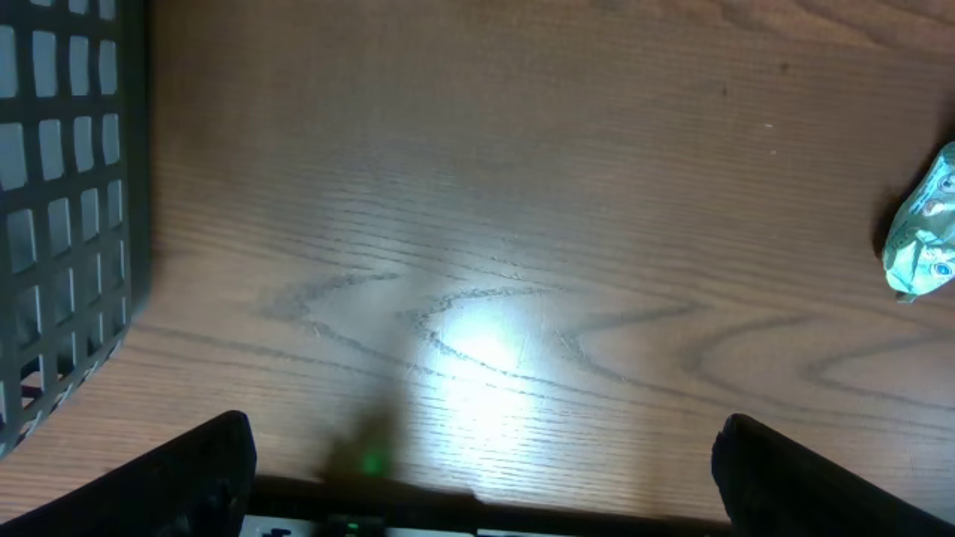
the teal packet lateral offset from jaws (inches) ... right 11
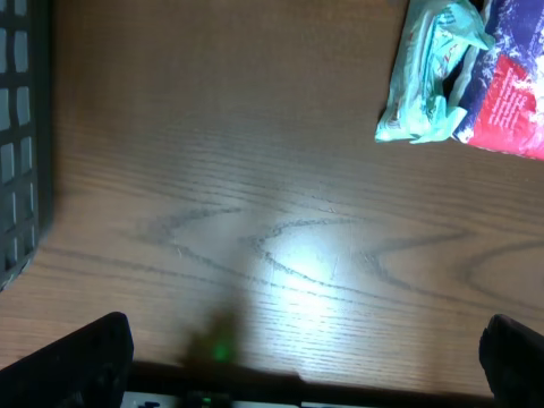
the green packet lateral offset from jaws (inches) ... right 4
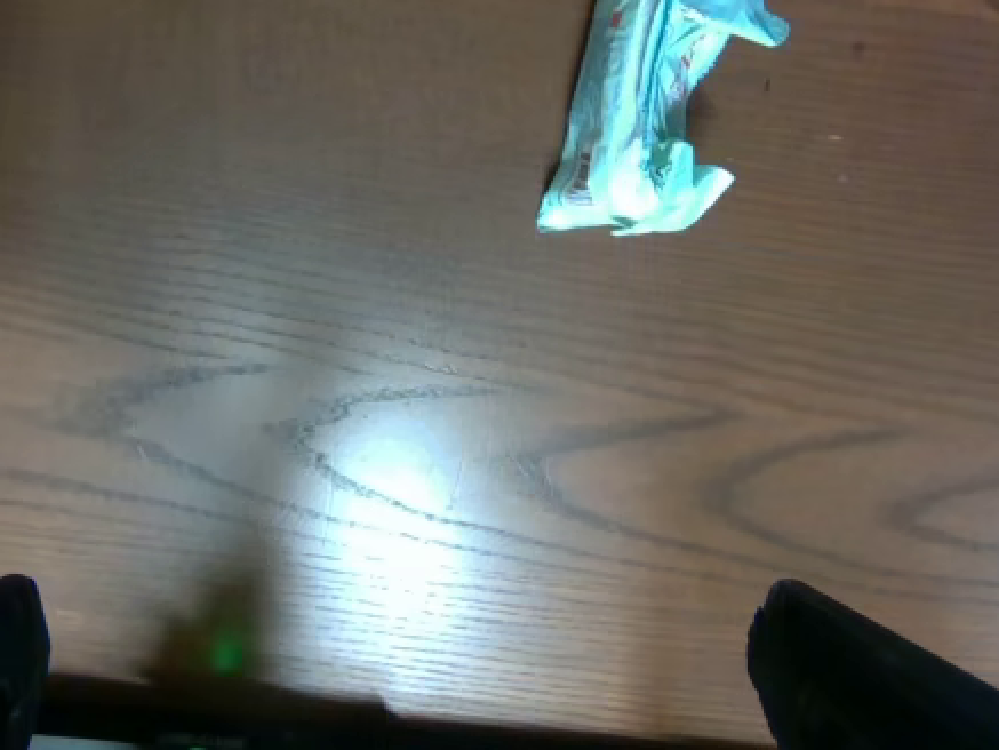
the teal packet lateral offset from jaws (inches) ... right 4
